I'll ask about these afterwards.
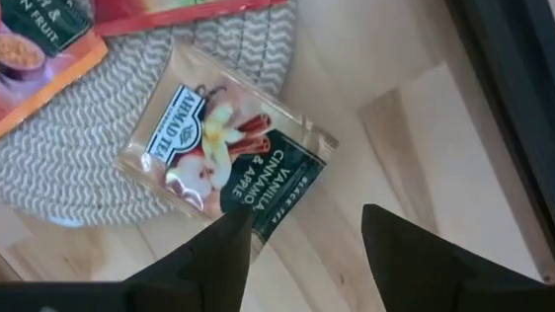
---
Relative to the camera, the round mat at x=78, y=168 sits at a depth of 0.149 m.
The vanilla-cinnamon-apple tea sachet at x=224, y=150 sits 0.132 m from the camera.
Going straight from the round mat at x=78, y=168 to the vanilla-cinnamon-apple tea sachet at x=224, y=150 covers 0.074 m.
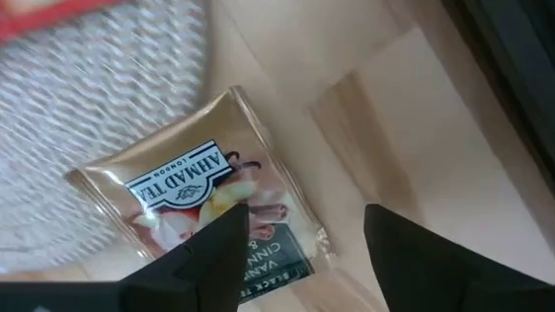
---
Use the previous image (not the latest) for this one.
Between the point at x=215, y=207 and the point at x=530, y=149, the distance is 0.130 m.
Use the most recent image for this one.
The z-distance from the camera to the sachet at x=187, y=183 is 0.111 m.
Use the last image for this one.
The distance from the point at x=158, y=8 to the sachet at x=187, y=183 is 0.055 m.
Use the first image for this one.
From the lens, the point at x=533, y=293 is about 0.044 m away.
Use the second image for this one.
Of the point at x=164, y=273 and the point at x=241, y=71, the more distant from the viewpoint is the point at x=241, y=71.
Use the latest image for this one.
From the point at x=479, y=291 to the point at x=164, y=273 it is 0.057 m.
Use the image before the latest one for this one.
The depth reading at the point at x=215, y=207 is 0.139 m.
